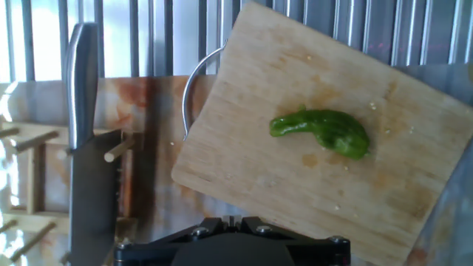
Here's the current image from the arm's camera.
Guess the length of the handle at x=81, y=76. (in centimetres) Number only.
11.2
